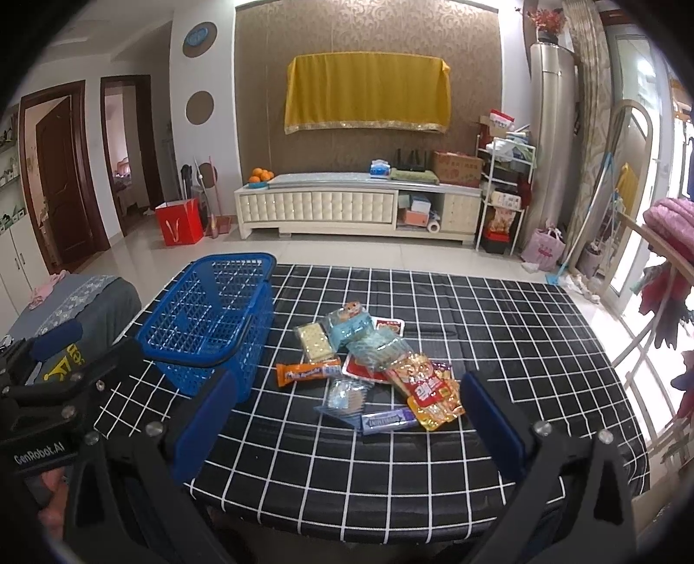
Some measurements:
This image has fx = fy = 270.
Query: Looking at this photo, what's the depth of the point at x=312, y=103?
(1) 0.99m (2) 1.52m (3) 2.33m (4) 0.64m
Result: 2
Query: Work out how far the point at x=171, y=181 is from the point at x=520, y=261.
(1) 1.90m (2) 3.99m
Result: 2
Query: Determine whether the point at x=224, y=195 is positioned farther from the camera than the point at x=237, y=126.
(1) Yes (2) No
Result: 1
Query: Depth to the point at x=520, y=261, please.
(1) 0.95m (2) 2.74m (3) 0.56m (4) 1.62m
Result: 4
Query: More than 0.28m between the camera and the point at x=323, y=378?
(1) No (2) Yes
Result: 2
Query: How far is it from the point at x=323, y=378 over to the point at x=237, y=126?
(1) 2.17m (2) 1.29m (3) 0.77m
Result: 1
